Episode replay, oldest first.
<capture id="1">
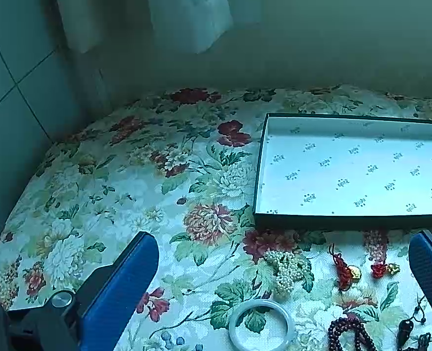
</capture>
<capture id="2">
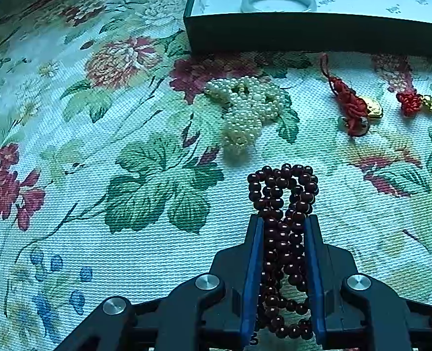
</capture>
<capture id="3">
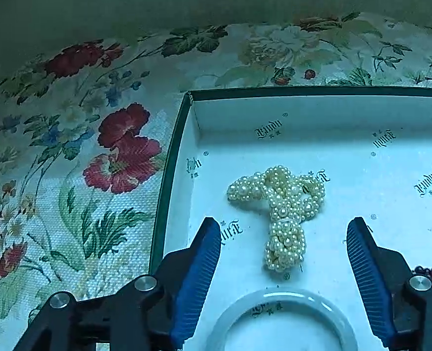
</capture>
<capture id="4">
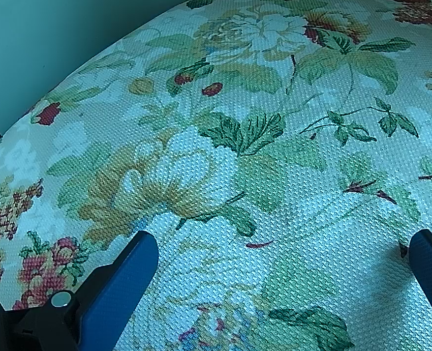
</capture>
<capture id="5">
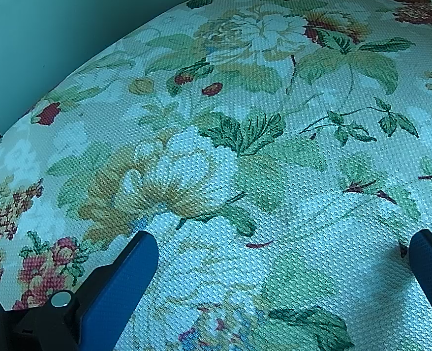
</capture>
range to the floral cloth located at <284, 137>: 15 centimeters
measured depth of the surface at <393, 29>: 19 centimeters
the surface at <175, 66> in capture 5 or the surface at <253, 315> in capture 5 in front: the surface at <253, 315> in capture 5
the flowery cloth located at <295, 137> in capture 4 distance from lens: 15 centimeters
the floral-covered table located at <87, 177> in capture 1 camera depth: 51 centimeters
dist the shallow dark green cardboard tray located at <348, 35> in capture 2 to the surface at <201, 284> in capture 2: 20 centimeters
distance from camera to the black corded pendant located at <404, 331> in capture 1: 25 centimeters
